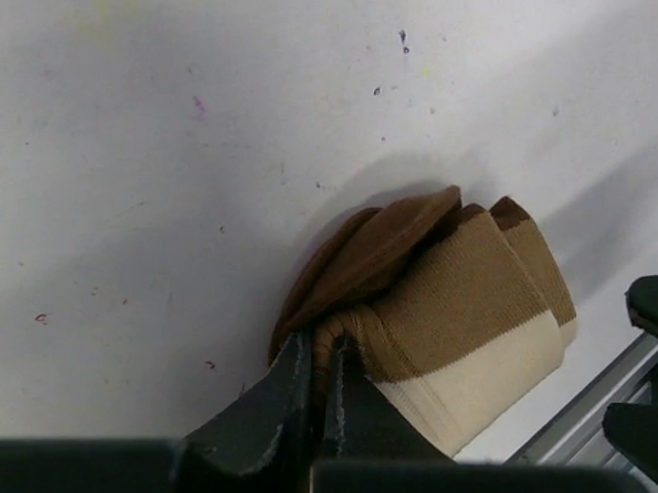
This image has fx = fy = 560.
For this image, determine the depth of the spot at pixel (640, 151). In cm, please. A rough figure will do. ~24 centimetres
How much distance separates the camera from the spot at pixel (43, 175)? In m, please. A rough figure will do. ~0.12 metres
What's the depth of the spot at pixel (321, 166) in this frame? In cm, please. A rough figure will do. ~15 centimetres
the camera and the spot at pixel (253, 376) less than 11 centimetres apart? no
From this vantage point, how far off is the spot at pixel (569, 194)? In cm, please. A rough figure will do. ~22 centimetres
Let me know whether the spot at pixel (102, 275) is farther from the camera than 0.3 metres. no
